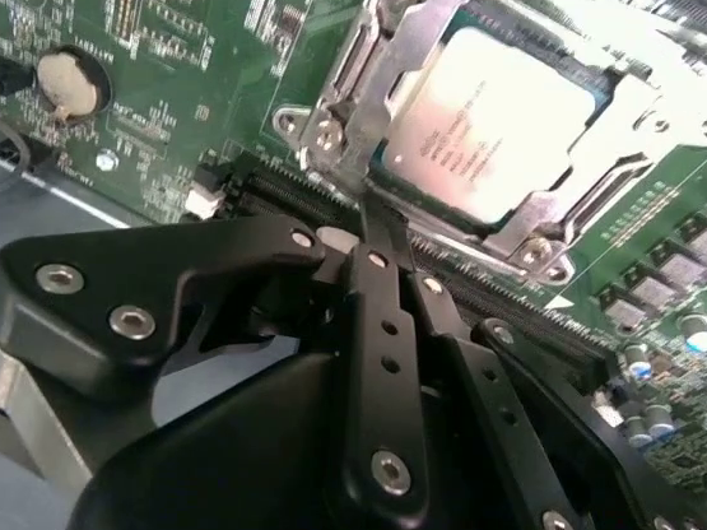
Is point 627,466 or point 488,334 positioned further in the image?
point 488,334

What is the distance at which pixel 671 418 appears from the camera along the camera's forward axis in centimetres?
18.8

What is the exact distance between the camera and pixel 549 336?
0.173 metres

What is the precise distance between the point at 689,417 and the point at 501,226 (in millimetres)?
110

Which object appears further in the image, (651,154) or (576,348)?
(576,348)

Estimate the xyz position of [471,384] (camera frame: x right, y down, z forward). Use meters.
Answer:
(0.021, 0.021, 0.092)

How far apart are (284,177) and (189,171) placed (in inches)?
1.39

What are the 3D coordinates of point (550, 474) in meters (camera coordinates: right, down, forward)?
(0.030, 0.032, 0.079)

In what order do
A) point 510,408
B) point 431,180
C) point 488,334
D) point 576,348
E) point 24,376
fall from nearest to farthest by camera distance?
point 24,376, point 510,408, point 488,334, point 431,180, point 576,348

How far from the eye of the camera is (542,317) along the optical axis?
0.169m

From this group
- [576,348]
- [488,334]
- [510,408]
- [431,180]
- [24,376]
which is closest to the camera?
[24,376]

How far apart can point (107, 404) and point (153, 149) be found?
11.6cm

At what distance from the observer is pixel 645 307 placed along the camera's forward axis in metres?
0.160

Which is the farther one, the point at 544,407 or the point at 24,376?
the point at 544,407

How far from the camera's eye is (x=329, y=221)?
0.532ft

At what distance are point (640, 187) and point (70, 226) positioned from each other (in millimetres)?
179

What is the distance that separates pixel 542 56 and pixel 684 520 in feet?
0.319

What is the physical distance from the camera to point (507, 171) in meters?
0.135

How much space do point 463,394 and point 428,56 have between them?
8.0cm

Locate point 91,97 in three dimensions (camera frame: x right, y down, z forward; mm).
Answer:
(-81, -52, 151)

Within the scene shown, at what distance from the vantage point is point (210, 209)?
15.3cm

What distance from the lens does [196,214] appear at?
156mm

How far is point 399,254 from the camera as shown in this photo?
13.7 cm
